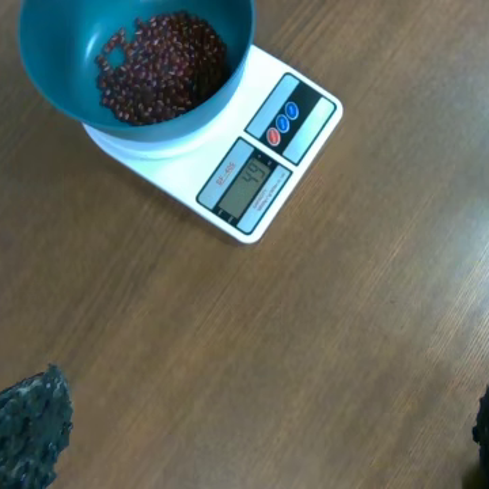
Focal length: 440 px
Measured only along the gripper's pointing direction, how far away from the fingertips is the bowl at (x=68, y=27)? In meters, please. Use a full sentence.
The along-axis distance from the fingertips to the bowl at (x=68, y=27) works out to 0.319 m.
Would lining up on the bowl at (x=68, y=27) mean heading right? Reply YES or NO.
NO
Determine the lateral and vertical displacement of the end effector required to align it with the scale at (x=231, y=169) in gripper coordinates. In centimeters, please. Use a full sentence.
The alignment correction needed for the scale at (x=231, y=169) in gripper coordinates is 4.3 cm to the left and 3.5 cm down.
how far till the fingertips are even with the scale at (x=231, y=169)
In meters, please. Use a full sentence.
In the gripper's forward direction, the gap from the tips to the scale at (x=231, y=169) measures 0.296 m.
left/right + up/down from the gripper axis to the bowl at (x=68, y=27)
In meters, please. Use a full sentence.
In the gripper frame, pointing the fingers straight at the bowl at (x=68, y=27) calls for a shift of 0.171 m to the left and 0.075 m up.
